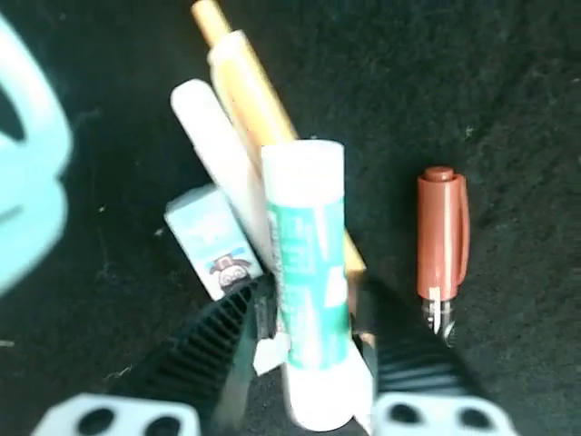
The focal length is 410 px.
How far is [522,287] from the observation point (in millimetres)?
150

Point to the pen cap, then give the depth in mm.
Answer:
(442, 232), 127 mm

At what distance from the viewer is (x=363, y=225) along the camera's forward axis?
0.137 m

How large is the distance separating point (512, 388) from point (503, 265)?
0.060 m

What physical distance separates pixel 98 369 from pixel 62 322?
0.023 m

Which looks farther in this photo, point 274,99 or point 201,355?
point 274,99

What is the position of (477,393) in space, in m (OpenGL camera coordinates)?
(0.035, -0.034, -0.081)

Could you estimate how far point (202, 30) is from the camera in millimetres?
114

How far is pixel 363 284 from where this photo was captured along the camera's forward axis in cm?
12.1

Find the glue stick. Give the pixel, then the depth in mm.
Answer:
(309, 272), 114 mm

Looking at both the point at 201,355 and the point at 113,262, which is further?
the point at 113,262

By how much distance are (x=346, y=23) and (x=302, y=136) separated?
1.31 inches

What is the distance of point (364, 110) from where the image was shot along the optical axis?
123mm

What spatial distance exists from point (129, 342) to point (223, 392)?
0.080m

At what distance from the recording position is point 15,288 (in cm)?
14.0

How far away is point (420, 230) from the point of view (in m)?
0.132

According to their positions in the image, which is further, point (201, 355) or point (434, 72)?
point (434, 72)

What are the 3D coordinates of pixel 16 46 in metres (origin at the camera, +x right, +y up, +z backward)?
(-0.079, 0.048, -0.113)

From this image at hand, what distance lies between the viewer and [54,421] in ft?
0.235
